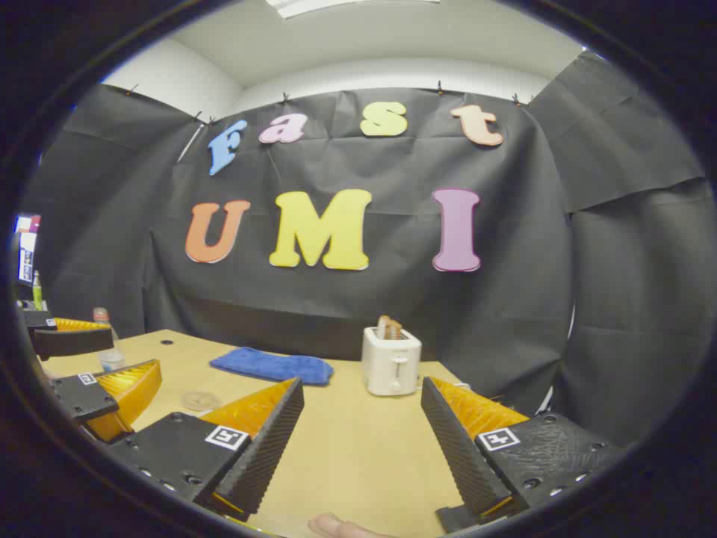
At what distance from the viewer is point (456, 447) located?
68 mm

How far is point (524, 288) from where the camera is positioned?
2.373ft

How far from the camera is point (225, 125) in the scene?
1072 millimetres

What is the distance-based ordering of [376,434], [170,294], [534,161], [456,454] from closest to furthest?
1. [456,454]
2. [376,434]
3. [534,161]
4. [170,294]

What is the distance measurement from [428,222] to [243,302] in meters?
0.771

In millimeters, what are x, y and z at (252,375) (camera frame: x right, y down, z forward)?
(-311, 342, 605)

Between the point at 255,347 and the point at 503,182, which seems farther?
the point at 255,347

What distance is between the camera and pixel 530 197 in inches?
28.89

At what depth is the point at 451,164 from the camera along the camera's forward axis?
82.1 cm

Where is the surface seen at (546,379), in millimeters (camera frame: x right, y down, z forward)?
(736, 461, 653)

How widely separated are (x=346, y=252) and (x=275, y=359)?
48.1 cm

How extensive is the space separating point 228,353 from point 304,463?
577 mm

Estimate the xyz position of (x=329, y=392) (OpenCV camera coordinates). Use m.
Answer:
(-0.077, 0.367, 0.572)

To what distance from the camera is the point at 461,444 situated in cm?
6.4

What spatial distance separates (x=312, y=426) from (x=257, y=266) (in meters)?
0.700

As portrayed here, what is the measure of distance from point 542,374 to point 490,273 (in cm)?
51.0

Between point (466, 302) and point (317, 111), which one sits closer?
point (466, 302)

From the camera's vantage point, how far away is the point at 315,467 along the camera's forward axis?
10.04 inches

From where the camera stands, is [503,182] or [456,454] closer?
[456,454]

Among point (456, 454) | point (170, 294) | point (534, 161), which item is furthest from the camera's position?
point (170, 294)

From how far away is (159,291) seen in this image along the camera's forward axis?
3.135ft

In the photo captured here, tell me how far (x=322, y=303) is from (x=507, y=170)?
90.4 cm

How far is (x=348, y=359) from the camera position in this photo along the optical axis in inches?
33.21
